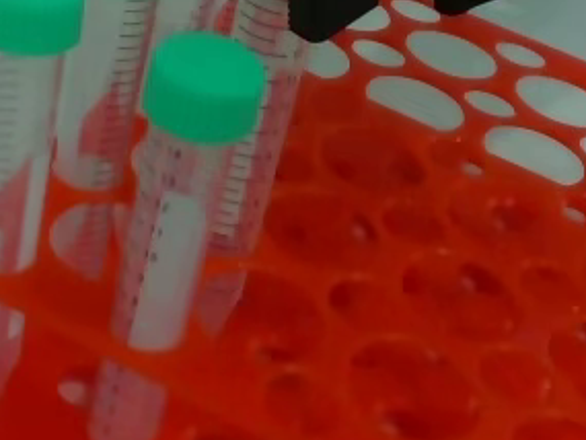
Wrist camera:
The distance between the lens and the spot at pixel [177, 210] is 9 inches.
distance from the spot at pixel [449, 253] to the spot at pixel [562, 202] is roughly 2 inches
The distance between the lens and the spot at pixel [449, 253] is 12 inches.
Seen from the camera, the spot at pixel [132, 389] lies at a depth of 10 inches.
